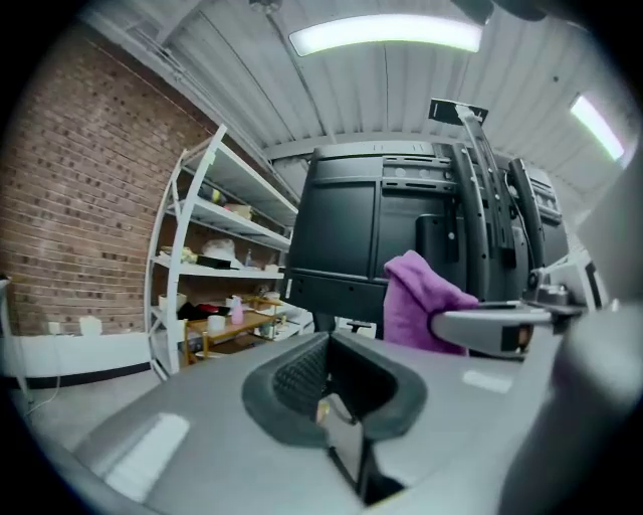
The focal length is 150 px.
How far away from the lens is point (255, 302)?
1.421 metres

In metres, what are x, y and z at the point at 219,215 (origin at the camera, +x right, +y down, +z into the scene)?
(-0.748, -0.313, 0.945)

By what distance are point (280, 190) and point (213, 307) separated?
6.766 ft

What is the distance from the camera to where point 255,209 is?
1.974 m

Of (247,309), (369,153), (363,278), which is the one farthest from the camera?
(247,309)

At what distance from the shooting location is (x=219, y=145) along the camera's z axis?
0.757m

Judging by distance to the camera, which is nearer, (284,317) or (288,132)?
(288,132)

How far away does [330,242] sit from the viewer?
468 millimetres

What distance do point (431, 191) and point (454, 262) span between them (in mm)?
191

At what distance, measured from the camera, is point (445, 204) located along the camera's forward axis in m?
0.343

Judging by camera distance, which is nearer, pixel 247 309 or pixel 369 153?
pixel 369 153

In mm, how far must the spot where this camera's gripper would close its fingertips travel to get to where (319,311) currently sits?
309

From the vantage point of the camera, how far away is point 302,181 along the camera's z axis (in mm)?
2323

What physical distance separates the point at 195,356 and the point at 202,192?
1009mm

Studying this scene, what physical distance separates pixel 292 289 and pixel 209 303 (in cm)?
152.6

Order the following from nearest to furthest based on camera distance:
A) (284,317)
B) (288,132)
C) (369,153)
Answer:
(369,153) < (288,132) < (284,317)

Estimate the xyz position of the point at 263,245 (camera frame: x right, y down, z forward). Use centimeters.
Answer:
(-91.4, -20.4, 221.9)

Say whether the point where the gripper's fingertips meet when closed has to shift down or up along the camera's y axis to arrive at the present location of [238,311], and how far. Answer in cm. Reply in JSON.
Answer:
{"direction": "down", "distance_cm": 31.1}

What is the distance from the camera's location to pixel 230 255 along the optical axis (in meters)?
1.237

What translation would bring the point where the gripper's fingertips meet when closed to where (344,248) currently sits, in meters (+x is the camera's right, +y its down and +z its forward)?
(0.053, -0.084, 0.338)

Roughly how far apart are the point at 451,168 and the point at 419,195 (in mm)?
137

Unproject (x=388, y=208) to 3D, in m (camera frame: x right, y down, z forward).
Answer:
(0.197, -0.155, 0.430)

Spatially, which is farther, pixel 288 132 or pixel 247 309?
pixel 288 132

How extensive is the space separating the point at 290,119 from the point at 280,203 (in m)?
1.051

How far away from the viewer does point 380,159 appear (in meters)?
0.476

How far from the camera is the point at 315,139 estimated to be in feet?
5.481

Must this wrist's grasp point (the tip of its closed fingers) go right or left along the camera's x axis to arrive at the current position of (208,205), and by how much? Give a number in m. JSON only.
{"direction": "left", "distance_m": 0.739}
